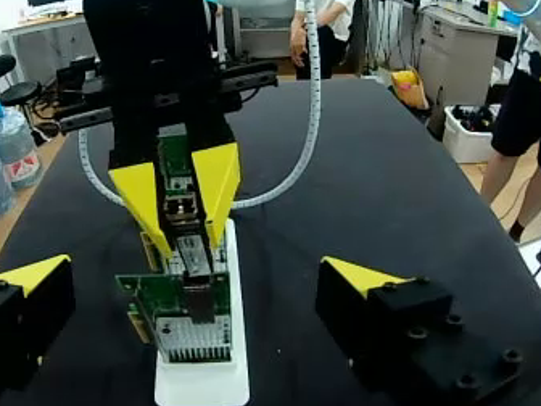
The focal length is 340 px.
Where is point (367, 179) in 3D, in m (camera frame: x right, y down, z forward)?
(0.145, -0.030, 0.488)

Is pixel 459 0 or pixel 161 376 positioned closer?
pixel 161 376

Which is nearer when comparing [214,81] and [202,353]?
[214,81]

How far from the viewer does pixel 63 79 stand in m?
2.08

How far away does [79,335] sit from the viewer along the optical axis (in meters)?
0.28

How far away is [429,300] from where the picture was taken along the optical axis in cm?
7.6

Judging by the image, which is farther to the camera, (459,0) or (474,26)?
(459,0)

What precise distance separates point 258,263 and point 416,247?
0.20 metres

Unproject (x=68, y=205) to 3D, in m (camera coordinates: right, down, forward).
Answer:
(-0.281, 0.013, 0.418)

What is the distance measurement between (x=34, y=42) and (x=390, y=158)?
123.32 inches

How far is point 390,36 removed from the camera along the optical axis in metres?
2.20

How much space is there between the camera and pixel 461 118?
178.0cm

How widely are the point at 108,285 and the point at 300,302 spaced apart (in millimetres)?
204

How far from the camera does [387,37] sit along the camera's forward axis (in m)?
2.24

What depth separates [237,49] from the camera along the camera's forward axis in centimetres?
232.8

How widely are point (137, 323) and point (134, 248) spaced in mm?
180

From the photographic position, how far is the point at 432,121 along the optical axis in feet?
6.29

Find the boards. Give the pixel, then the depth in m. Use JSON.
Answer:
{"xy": [182, 311], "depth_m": 0.207}
